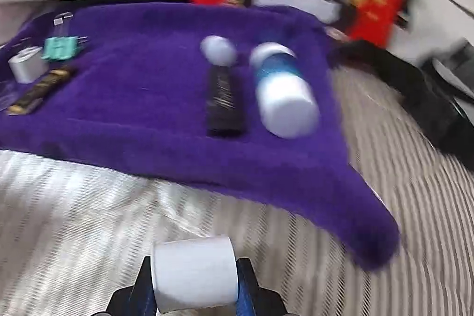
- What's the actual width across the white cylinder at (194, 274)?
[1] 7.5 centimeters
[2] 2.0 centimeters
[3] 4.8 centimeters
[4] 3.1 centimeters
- 4
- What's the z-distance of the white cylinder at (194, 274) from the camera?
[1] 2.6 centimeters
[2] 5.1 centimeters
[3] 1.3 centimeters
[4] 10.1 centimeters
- 4
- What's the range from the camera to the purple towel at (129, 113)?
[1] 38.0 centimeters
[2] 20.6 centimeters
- 2
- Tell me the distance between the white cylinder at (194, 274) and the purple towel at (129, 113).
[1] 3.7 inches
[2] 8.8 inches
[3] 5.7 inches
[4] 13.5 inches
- 3
